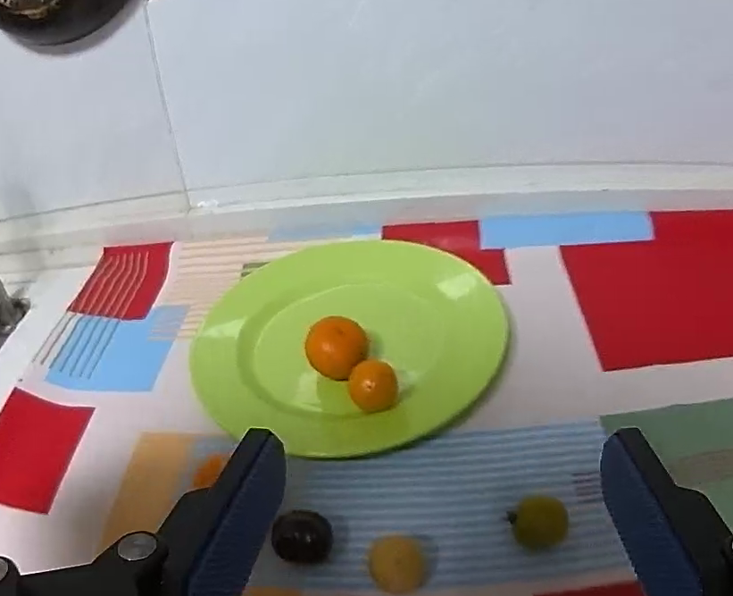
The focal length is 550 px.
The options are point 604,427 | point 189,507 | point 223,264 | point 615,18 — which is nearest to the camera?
point 189,507

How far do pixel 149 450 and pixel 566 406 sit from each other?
26.5cm

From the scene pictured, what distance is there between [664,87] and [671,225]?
0.13 metres

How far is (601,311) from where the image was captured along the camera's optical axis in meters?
0.38

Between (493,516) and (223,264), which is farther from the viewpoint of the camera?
(223,264)

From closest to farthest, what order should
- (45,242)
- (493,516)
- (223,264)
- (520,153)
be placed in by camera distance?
1. (493,516)
2. (520,153)
3. (223,264)
4. (45,242)

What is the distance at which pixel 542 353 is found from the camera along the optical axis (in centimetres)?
35.5

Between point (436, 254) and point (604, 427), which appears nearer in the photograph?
point (604, 427)

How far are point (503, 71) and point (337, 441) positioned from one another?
313 millimetres

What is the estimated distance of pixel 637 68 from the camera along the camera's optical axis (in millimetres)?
390

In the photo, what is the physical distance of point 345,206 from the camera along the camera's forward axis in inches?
18.95

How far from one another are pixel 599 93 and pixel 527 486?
1.068ft

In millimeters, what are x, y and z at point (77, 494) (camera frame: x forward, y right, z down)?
(302, -189, 124)

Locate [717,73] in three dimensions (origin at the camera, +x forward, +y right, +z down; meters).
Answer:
(0.379, 0.301, -0.198)

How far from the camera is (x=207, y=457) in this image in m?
0.32

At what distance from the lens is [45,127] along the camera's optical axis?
0.47 metres

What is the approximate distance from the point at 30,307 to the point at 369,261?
359 millimetres

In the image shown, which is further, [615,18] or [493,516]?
[615,18]

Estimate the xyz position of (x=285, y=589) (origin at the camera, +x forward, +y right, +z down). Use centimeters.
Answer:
(24.5, -4.4, 14.4)

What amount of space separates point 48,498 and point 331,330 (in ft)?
0.73

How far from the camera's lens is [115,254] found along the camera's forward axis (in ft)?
1.68

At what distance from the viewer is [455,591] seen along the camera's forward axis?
0.23m

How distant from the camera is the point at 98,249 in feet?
1.74
